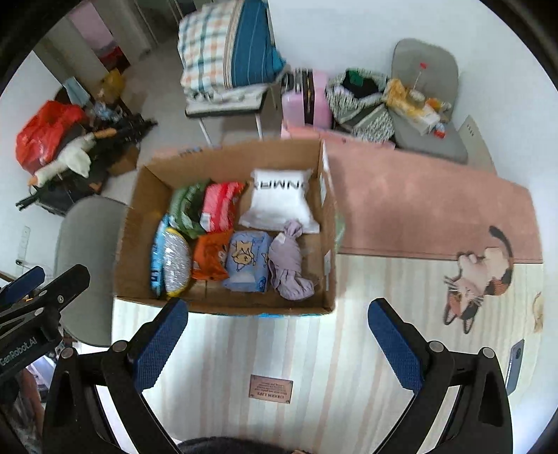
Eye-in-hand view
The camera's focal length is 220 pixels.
depth at pixel <308, 255>: 13.9 in
farther-by pixel <150, 86> vs pixel <374, 127>: 41.9 in
depth of pixel <290, 100>: 33.0 in
